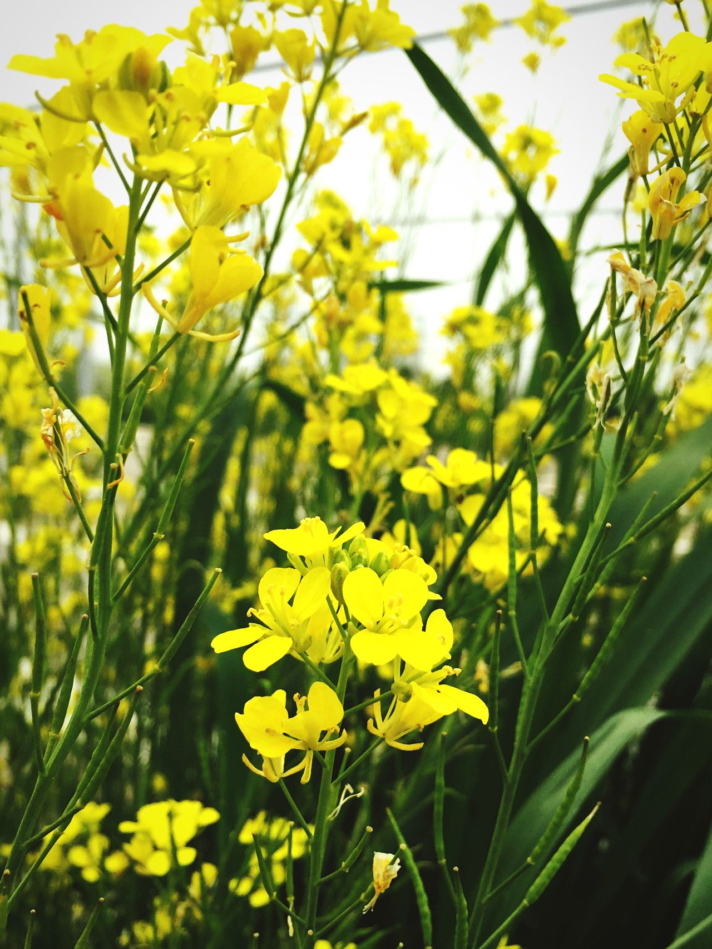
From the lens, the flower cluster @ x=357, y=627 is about 23cm away.
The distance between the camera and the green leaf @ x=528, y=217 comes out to 36cm.
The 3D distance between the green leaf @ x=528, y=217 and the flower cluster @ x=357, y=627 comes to 21cm.
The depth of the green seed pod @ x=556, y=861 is 23cm.
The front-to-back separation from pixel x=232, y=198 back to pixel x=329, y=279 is 28cm.
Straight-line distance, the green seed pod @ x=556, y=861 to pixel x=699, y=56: 22cm.
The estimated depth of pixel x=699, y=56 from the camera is 24cm.
